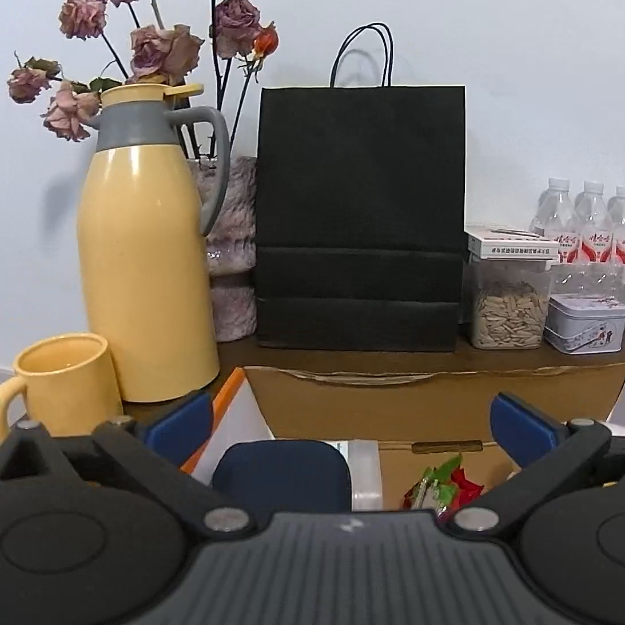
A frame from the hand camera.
**Based on the image, is the black paper bag at (359, 171) less than 400 mm across?**
yes

**Which horizontal direction does the cardboard box at (420, 420) take toward the yellow mug in this image, right or left?**
left

**Would getting the cardboard box at (420, 420) to the black paper bag at (359, 171) involve moving it closer to the camera or farther from the camera?**
farther

**Thinking about the black paper bag at (359, 171), would the yellow mug need to go farther away from the camera or closer to the camera to end up in the same spot?**
farther

**Answer right or left: where is the black paper bag at (359, 171) relative to the yellow mug in the photo?**
right

**To get the cardboard box at (420, 420) onto the black paper bag at (359, 171), is the required image direction down or up?**
up

**Using the yellow mug as the anchor, which vertical direction in the image is the black paper bag at (359, 171)? Answer up or down.**
up

